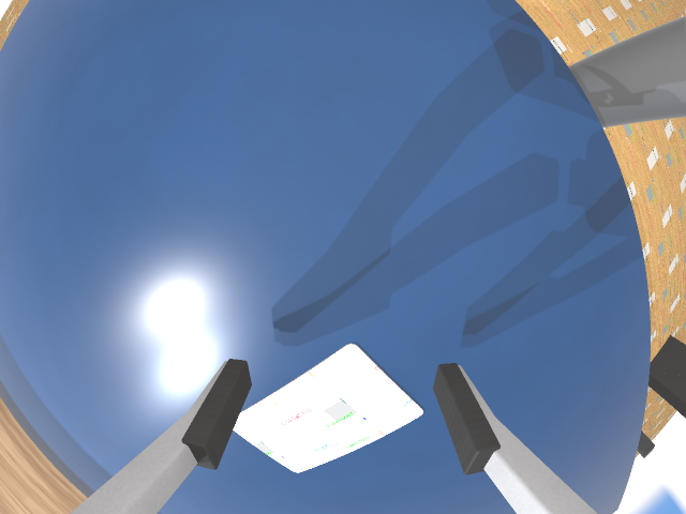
<question>When you look at this picture and think about how far things are from the camera, which would you say is nearer, the surface at (x=475, y=159) or the card near (x=327, y=411)?</question>
<answer>The surface at (x=475, y=159).</answer>
<question>Quick check: how far is the surface at (x=475, y=159) from the surface at (x=419, y=259) (centimetres)?</question>
<answer>4.2 cm.</answer>
<question>Of the surface at (x=419, y=259) and the surface at (x=331, y=451), which one is farther from the camera?</question>
<answer>The surface at (x=331, y=451).</answer>
<question>Measure the card near (x=327, y=411) to the surface at (x=291, y=6), straight line. [centimetres]</question>
<answer>17.0 cm.</answer>
<question>The surface at (x=448, y=33) to the surface at (x=331, y=451), how far (centimetres)?</question>
<answer>19.5 cm.</answer>
<question>Depth of the surface at (x=239, y=149) from the viewer (centimetres)?</question>
<answer>8.8 cm.</answer>
<question>From the camera, how far is the surface at (x=77, y=192) (centimetres)?</question>
<answer>9.2 cm.</answer>
